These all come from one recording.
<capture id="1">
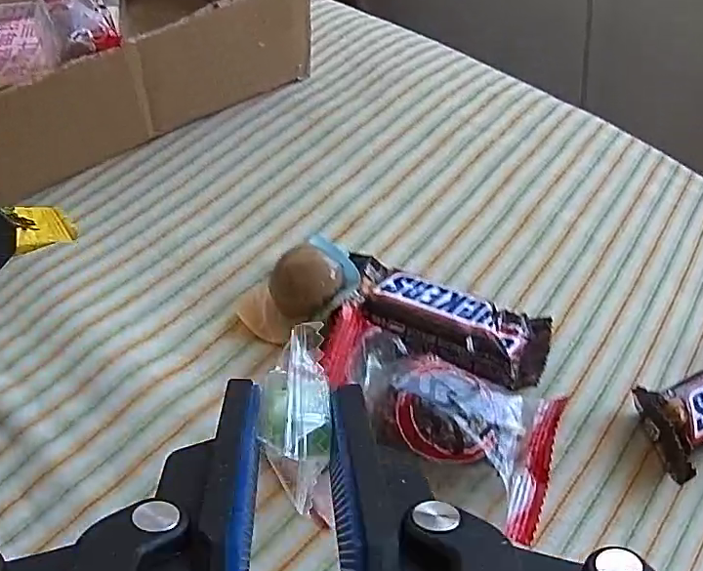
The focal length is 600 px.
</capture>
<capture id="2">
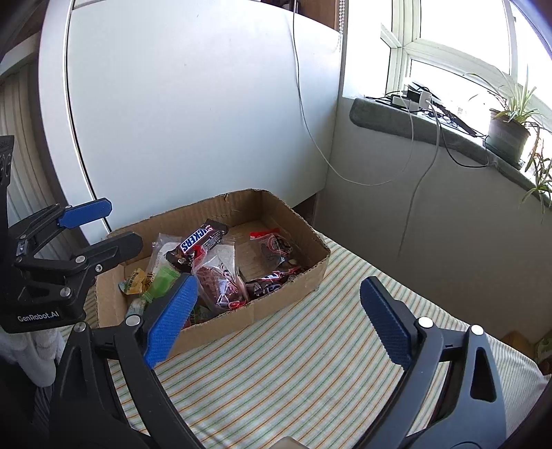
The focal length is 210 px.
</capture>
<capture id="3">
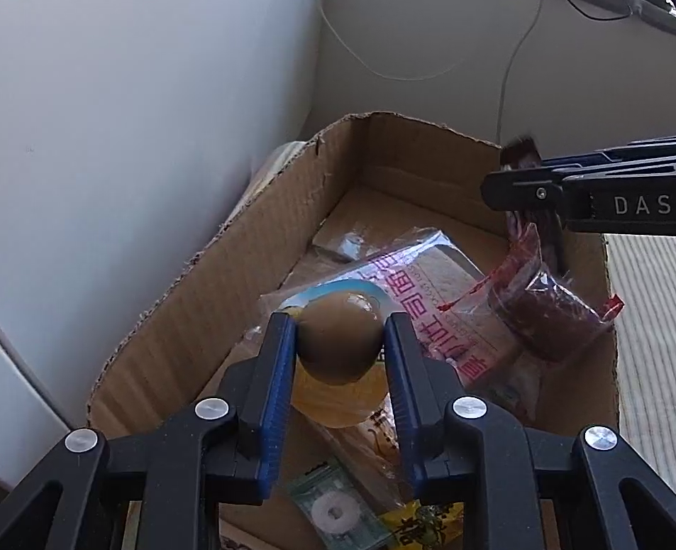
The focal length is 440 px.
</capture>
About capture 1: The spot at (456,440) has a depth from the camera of 167 mm.
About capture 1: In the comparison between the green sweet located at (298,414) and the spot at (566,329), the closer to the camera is the green sweet located at (298,414).
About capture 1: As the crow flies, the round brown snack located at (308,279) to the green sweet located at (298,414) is 98 mm.
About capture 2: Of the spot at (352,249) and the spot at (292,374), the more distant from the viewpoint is the spot at (352,249).
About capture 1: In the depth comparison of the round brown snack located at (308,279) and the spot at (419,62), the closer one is the round brown snack located at (308,279).
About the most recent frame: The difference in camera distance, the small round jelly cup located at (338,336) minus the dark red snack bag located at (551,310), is -47 mm.
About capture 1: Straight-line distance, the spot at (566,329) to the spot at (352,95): 168 mm.
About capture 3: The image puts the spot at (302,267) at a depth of 251 mm.
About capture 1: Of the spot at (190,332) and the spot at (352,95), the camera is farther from the spot at (352,95).
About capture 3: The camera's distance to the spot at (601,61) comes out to 521 mm.
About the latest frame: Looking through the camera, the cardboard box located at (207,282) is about 172 mm away.
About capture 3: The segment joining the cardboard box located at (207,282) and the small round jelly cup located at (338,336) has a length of 76 mm.
